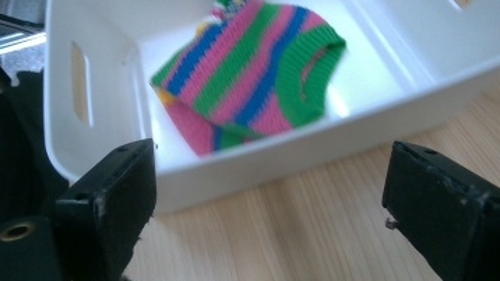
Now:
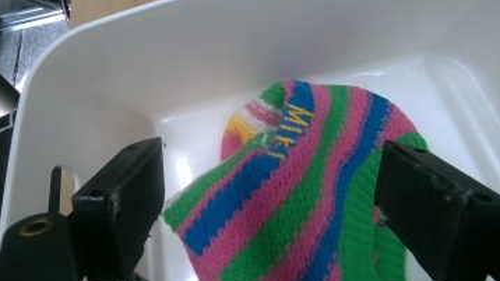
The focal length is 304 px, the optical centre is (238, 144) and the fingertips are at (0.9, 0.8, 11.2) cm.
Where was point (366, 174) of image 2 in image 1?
[293, 48]
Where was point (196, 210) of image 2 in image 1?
[174, 68]
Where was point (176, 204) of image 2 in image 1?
[160, 71]
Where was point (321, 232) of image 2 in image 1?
[261, 73]
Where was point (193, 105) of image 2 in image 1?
[167, 31]
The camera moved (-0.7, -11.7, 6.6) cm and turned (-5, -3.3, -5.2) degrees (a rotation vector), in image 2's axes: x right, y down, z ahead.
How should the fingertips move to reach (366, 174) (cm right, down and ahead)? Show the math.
In image 1: (293, 48)
Lens distortion: small
With the camera's turn undone = (293, 48) rotated by (5, 3.3, 5.2) degrees = (323, 23)
Parallax in y = 23 − 174 = -151 px
Pixels from centre = 23 − 144 = -121 px
Depth = (focal length × move down − pixels from centre × move ahead) / parallax = (304 × (-11.7) − (-121) × 6.6) / (-151) = (-3556.8 − (-798.6)) / (-151) = -2758.2 / (-151) = 18.3 cm
Right of the camera = (x − centre x) × depth / focal length = (366 − 238) × 18.3 / 304 = 7.7 cm
Down from the camera = (y − centre y) × depth / focal length = (174 − 144) × 18.3 / 304 = 1.8 cm
Offset = (right, down, depth) − fingertips = (7.7, 1.8, 18.3) − (0.9, 0.8, 11.2) = (6.8, 1.0, 7.1) cm
Is that point where the fingertips would close? no
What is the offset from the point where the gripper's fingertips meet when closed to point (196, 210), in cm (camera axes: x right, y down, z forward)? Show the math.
In image 1: (174, 68)
Lens distortion: small
With the camera's turn undone = (174, 68) rotated by (5, 3.3, 5.2) degrees = (199, 35)
Parallax in y = 35 − 210 = -175 px
Pixels from centre = 35 − 144 = -109 px
Depth = (focal length × move down − pixels from centre × move ahead) / parallax = (304 × (-11.7) − (-109) × 6.6) / (-175) = (-3556.8 − (-719.4)) / (-175) = -2837.4 / (-175) = 16.2 cm
Right of the camera = (x − centre x) × depth / focal length = (196 − 238) × 16.2 / 304 = -2.2 cm
Down from the camera = (y − centre y) × depth / focal length = (210 − 144) × 16.2 / 304 = 3.5 cm
Offset = (right, down, depth) − fingertips = (-2.2, 3.5, 16.2) − (0.9, 0.8, 11.2) = (-3.1, 2.7, 5.0) cm
Is that point where the fingertips would close? no
